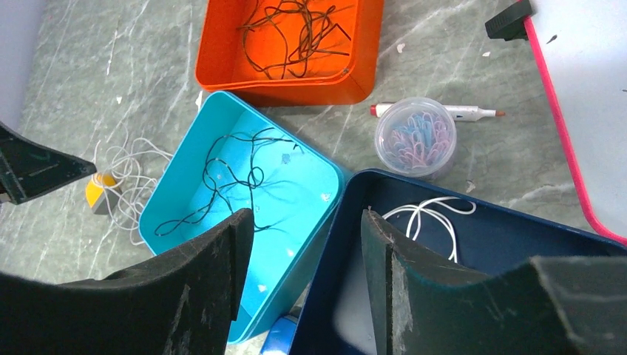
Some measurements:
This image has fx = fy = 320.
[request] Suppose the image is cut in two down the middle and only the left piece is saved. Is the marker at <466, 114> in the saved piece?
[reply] No.
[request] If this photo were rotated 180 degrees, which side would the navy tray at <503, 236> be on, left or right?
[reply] Left.
